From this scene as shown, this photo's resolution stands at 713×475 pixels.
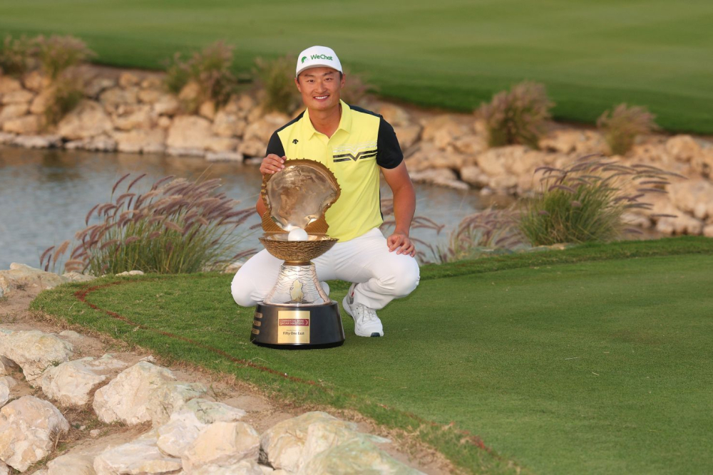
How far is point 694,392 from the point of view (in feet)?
15.5

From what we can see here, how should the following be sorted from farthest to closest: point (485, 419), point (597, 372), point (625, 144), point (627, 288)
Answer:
point (625, 144)
point (627, 288)
point (597, 372)
point (485, 419)

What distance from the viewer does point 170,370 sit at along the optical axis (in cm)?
509

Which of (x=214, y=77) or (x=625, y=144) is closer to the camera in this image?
(x=625, y=144)

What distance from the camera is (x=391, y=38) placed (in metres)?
27.1

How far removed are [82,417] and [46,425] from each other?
251 millimetres

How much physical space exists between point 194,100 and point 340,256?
16917 millimetres

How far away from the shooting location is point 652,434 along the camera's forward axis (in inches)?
162

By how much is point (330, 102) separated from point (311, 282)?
1.04m

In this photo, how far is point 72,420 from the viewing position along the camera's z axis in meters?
4.93

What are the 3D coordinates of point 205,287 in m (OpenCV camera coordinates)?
(-1.11, 0.37, 7.21)

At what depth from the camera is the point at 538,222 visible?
10.7 meters

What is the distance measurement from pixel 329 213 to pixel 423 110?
52.2 feet

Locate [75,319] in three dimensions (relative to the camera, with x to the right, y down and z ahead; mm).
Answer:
(-1717, 500, 6008)

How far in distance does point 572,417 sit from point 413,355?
121 centimetres

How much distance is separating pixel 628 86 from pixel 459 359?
56.9ft

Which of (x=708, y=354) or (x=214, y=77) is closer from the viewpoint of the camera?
(x=708, y=354)

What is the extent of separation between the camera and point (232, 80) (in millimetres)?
21969

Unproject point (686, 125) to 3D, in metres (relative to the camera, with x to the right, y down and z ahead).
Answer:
(6.15, -2.08, 18.31)

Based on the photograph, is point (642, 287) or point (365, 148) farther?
point (642, 287)

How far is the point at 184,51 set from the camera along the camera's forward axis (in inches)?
926

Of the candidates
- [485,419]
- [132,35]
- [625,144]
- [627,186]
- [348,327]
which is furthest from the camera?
[132,35]

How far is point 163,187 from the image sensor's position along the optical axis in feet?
28.7
